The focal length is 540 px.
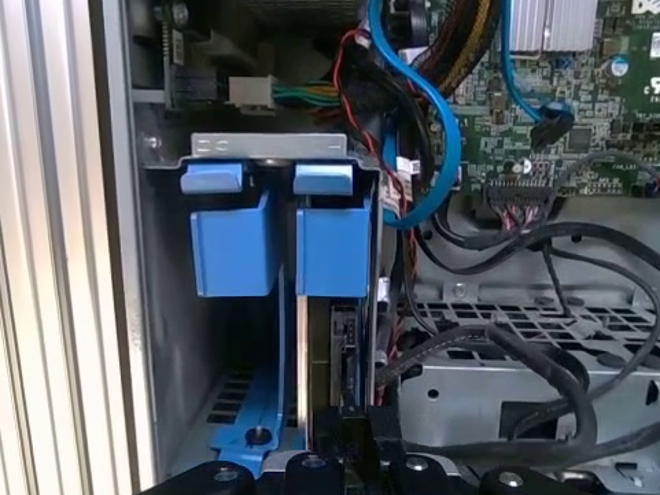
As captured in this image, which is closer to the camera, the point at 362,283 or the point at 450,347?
the point at 362,283

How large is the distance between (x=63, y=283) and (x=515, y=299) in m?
0.271

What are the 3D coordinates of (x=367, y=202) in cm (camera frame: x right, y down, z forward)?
(1.1, -1.3, 15.7)

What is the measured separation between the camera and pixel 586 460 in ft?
0.719

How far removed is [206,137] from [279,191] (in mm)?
28

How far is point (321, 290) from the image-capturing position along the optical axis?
16.0cm

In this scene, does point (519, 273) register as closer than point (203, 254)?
No

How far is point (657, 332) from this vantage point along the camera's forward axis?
0.250 m

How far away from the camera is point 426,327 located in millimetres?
265

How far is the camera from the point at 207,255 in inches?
6.26

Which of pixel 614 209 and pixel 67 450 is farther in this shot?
pixel 67 450

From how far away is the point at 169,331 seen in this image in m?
0.187

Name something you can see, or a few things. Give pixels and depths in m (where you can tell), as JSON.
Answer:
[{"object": "flat silver-grey disk", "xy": [345, 350], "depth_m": 0.170}, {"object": "looped light-blue cable", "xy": [417, 19]}]

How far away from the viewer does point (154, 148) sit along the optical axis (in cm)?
16.0

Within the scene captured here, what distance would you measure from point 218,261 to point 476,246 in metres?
0.169

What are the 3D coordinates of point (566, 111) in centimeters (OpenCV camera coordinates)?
(11.6, -6.7, 27.2)

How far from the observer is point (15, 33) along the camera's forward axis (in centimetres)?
29.6
